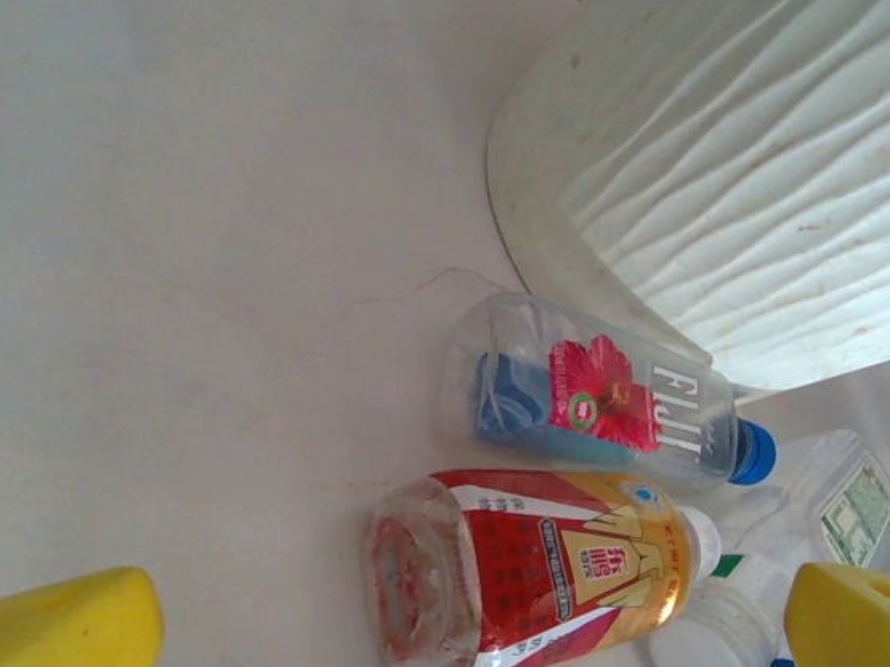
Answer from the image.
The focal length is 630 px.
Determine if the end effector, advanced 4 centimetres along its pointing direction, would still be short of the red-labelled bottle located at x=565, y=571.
yes
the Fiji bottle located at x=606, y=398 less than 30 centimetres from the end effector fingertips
yes
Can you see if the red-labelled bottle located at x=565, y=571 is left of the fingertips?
no
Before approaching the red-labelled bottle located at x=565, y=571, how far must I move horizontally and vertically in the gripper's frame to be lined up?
right: 2.7 centimetres and down: 5.6 centimetres
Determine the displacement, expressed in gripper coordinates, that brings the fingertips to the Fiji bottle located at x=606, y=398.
right: 4.9 centimetres, down: 3.6 centimetres and forward: 12.8 centimetres
